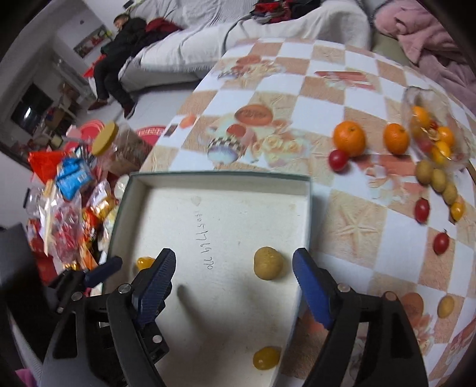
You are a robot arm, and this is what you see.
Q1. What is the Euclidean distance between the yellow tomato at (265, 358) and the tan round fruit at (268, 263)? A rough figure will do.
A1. roughly 3 in

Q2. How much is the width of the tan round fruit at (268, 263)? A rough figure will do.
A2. roughly 1 in

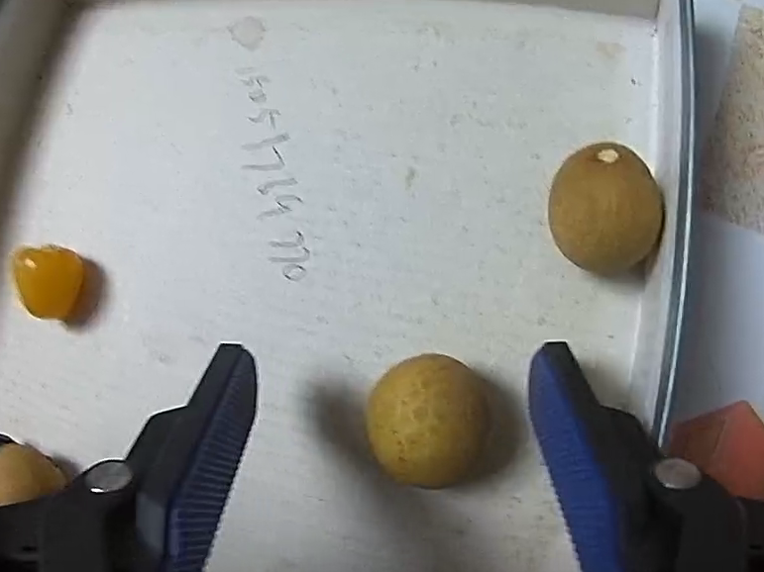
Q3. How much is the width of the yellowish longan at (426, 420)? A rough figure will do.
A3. roughly 1 in

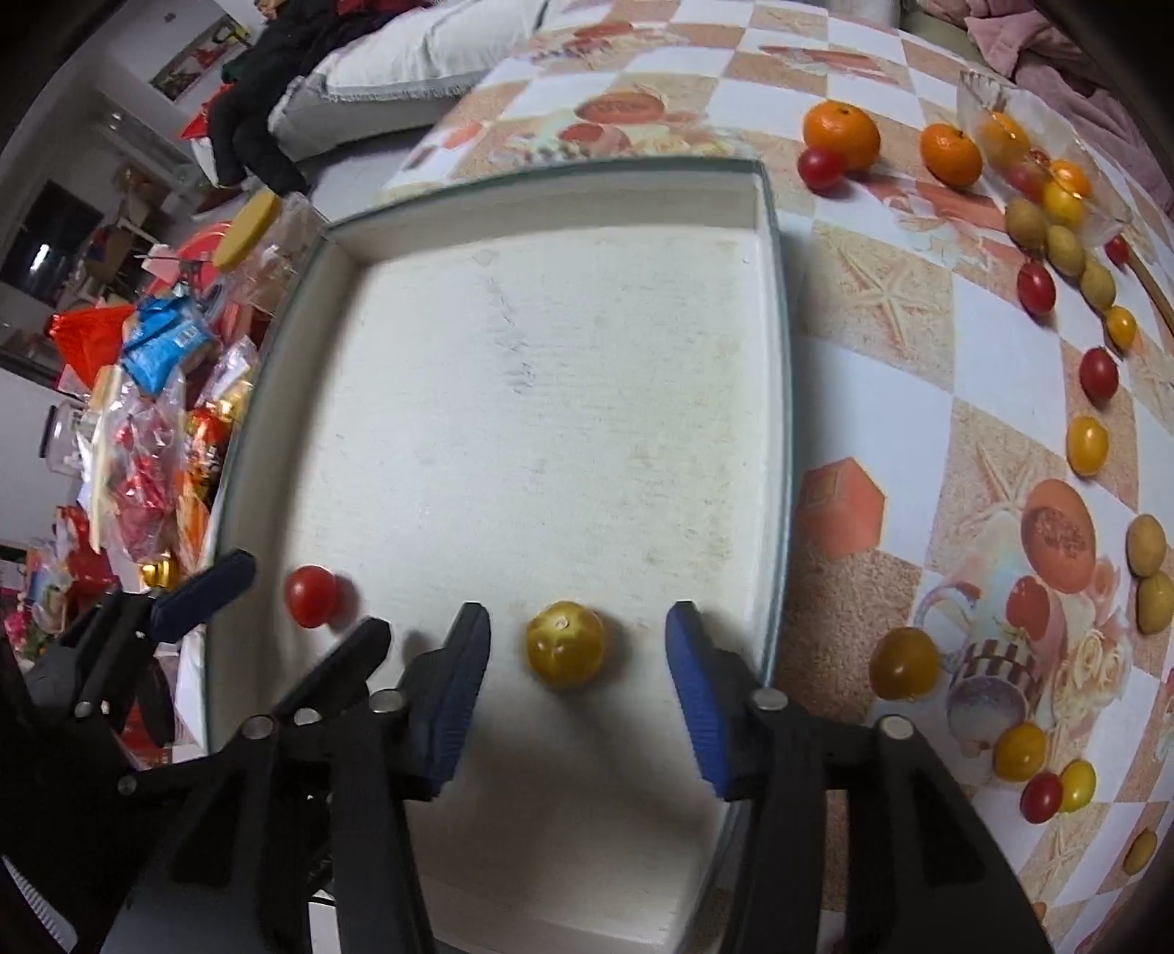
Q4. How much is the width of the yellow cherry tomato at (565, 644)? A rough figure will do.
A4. roughly 1 in

